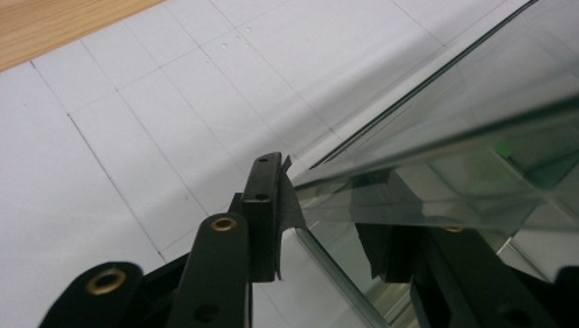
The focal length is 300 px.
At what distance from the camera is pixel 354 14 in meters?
0.229

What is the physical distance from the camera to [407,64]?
215mm

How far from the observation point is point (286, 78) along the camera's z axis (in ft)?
0.655

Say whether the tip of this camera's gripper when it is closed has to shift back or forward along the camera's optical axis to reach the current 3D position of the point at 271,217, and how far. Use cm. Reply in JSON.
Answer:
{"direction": "back", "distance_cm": 3.7}

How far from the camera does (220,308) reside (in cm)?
5.0

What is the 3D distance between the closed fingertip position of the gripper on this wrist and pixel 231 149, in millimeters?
79

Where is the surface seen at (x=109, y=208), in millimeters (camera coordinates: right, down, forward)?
(-96, 23, 157)

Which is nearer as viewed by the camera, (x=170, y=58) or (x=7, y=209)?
(x=7, y=209)

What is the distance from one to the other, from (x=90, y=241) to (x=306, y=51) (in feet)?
0.576

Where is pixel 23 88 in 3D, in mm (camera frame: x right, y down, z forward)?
(-162, -47, 179)

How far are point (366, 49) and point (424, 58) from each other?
0.044m

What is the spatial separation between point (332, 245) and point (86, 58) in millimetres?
195

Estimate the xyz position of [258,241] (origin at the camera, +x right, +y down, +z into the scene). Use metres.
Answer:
(-0.008, 0.020, 0.077)

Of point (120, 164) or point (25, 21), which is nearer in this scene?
point (120, 164)

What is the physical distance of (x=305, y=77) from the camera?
202mm

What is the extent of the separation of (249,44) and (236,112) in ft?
0.185

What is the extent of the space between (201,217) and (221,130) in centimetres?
5.4

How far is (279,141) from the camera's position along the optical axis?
0.182 m

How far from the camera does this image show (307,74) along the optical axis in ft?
0.665

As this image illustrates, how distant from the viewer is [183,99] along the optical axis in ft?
0.613

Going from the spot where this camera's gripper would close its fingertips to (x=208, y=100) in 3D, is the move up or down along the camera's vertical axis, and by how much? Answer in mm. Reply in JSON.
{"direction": "up", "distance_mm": 48}

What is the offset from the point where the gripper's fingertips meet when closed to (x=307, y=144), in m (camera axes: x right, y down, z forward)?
(0.001, -0.020, 0.069)

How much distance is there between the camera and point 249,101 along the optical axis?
190 mm

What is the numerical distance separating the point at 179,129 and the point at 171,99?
0.074 feet

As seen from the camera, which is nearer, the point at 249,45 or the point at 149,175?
the point at 149,175
